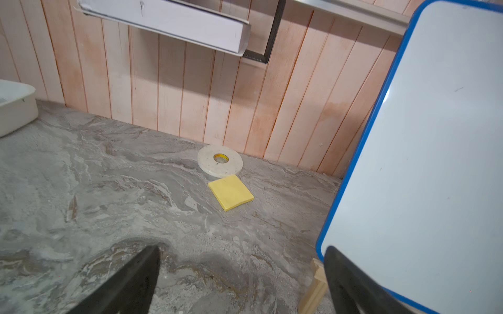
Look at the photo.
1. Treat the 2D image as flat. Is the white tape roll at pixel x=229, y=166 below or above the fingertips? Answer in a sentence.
The white tape roll at pixel x=229, y=166 appears above the fingertips in the 2D image.
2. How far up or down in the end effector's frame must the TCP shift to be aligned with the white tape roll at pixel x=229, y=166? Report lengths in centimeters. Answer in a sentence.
The up/down offset of the white tape roll at pixel x=229, y=166 from the tool axis, in the tool frame, is 14.6cm down.
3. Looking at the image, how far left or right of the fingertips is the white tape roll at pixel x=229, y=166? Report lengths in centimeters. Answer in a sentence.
The left/right displacement of the white tape roll at pixel x=229, y=166 relative to the tool tip is 3.5cm to the left.
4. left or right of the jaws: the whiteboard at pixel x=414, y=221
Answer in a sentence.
In this image, the whiteboard at pixel x=414, y=221 sits on the gripper's right.
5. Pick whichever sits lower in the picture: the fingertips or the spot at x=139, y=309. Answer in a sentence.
In the picture, the spot at x=139, y=309 appears lower than the fingertips.
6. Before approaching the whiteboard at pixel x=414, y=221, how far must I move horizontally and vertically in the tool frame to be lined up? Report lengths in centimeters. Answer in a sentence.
To center the whiteboard at pixel x=414, y=221 on the tool axis, the gripper moves 19.6cm to the right and 6.5cm down.
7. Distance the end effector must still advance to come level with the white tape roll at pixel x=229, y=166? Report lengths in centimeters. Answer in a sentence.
The forward offset of the white tape roll at pixel x=229, y=166 from the gripper's fingertips along the gripper's pointing direction is 34.3cm.
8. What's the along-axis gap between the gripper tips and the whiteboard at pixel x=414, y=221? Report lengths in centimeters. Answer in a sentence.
The forward offset of the whiteboard at pixel x=414, y=221 from the gripper's fingertips along the gripper's pointing direction is 8.5cm.
